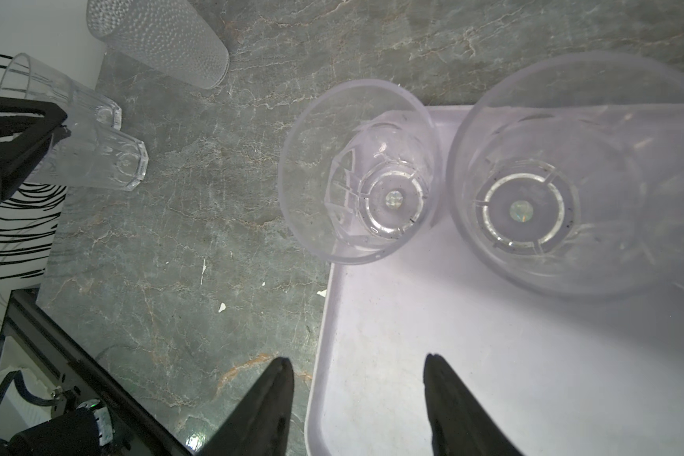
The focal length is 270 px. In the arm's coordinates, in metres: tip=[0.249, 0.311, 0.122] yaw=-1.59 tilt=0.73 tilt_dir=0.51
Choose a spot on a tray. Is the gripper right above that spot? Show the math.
Tray: pixel (600, 376)
Going straight down, the gripper lands at: (417, 311)
Gap right in the image ~ 0.104 m
Gap up in the image ~ -0.027 m
Image right, in the arm's axes = (cos(yaw), sin(yaw)) = (cos(-1.59), sin(-1.59)) = (-0.019, -1.000)
Image up, in the arm's axes = (-sin(yaw), cos(yaw)) = (1.000, -0.019)
Move = gap right * image right + gap up * image up = 0.104 * (-0.019, -1.000) + (-0.027) * (1.000, -0.019) = (-0.029, -0.103) m
New position = tip + move = (0.249, 0.311) + (-0.029, -0.103) = (0.220, 0.208) m
Distance to move = sqrt((-0.029)**2 + (-0.103)**2) = 0.107 m
Lined up (within 0.02 m)? 0.107 >= 0.02, so no
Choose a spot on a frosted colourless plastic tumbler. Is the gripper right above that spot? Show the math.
Frosted colourless plastic tumbler: pixel (390, 167)
Going straight down, the gripper lands at: (417, 311)
Gap right in the image ~ -0.017 m
Gap up in the image ~ 0.104 m
Image right, in the arm's axes = (cos(yaw), sin(yaw)) = (cos(-1.59), sin(-1.59)) = (-0.019, -1.000)
Image up, in the arm's axes = (-sin(yaw), cos(yaw)) = (1.000, -0.019)
Move = gap right * image right + gap up * image up = -0.017 * (-0.019, -1.000) + 0.104 * (1.000, -0.019) = (0.104, 0.015) m
New position = tip + move = (0.249, 0.311) + (0.104, 0.015) = (0.353, 0.326) m
Distance to move = sqrt(0.104**2 + 0.015**2) = 0.105 m
Lined up (within 0.02 m)? 0.105 >= 0.02, so no
